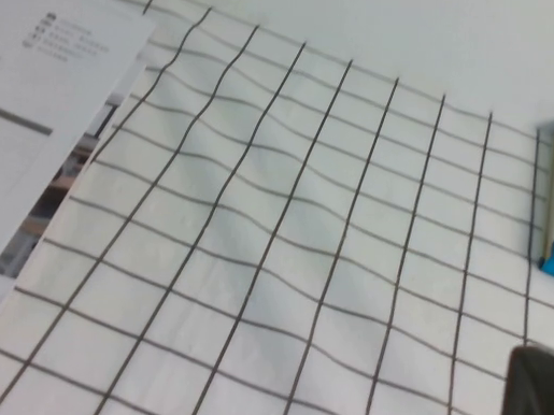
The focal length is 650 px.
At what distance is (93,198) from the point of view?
17.84 inches

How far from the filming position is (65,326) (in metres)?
0.388

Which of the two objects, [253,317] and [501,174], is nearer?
[253,317]

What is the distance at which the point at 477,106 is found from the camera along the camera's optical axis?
2.063ft

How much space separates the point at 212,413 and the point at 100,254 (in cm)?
12.7

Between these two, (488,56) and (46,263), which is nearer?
(46,263)

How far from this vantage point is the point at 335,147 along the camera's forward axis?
0.546 metres

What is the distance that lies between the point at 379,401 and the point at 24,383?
0.207m

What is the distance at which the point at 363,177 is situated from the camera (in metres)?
0.531

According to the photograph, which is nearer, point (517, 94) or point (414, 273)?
point (414, 273)

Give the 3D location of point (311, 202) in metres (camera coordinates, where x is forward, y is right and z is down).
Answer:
(0.499, 0.026, -0.004)

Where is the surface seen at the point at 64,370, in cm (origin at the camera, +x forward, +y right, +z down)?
(37.1, -11.9, 9.2)

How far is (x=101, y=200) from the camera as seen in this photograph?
454 mm

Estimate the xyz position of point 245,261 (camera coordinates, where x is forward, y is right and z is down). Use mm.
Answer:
(448, -21, 37)

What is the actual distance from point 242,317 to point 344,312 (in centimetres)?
7.1

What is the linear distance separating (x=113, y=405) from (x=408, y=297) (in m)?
0.213

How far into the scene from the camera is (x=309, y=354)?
412 mm

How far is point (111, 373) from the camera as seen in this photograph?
376 mm

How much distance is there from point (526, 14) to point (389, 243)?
9.32 inches

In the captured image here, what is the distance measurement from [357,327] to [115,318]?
0.514ft

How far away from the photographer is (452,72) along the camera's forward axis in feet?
2.012
